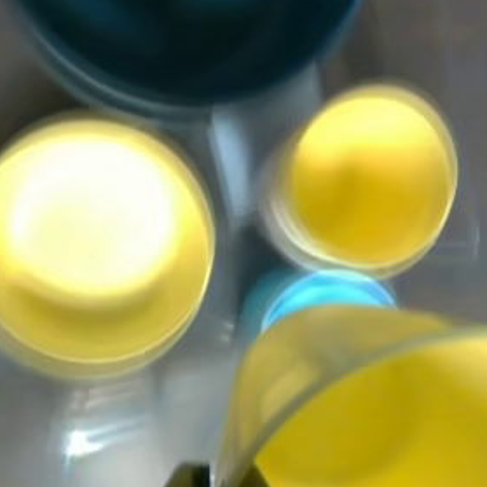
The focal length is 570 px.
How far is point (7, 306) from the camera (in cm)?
29.2
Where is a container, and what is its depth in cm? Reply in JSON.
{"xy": [51, 454], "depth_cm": 36.7}
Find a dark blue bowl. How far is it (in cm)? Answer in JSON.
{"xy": [184, 42], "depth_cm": 31.3}
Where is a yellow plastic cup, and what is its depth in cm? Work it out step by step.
Pixel: (362, 187)
Endpoints: (296, 259), (440, 115)
Span in the image = √((440 − 296)² + (259 − 115)²) = 204 px
Real span ≈ 8.8 cm
Distance from the camera = focal length × real span ÷ span in the image = 570 × 8.8 ÷ 204 = 24.6 cm
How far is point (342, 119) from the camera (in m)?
0.247
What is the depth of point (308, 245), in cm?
25.8
